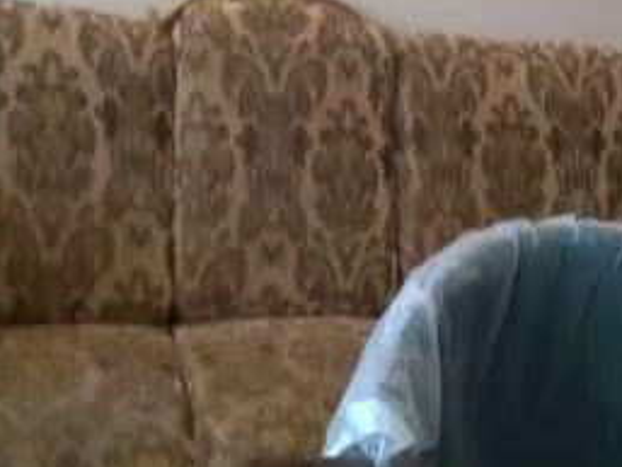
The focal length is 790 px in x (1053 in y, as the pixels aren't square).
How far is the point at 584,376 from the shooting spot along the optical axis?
30.0cm

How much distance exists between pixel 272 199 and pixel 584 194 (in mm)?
780

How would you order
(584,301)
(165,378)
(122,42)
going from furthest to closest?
(122,42), (165,378), (584,301)

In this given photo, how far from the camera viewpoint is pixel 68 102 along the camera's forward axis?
1679 millimetres

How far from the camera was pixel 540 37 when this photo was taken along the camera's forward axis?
7.622ft

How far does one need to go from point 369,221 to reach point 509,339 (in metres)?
1.58

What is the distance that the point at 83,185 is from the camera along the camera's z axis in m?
1.68

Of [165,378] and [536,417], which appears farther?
[165,378]

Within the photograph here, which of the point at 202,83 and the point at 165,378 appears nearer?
the point at 165,378

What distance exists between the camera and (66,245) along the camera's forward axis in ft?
5.45

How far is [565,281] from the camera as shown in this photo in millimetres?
297

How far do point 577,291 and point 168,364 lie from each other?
4.250ft

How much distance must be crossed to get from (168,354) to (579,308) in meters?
1.35

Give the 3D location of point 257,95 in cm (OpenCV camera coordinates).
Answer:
(-12.3, -23.9, 179.6)

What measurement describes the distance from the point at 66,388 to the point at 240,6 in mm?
810

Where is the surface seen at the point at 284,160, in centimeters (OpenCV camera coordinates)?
(-6.2, -12.7, 180.5)

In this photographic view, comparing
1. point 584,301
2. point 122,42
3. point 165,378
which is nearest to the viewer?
point 584,301

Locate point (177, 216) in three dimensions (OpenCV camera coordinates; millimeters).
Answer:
(-296, -30, 1750)

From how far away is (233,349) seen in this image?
1.56m

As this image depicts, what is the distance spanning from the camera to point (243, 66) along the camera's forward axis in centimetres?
179.2

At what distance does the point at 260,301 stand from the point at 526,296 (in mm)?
1494

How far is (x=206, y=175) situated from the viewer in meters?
1.77

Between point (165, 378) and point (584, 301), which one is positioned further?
point (165, 378)
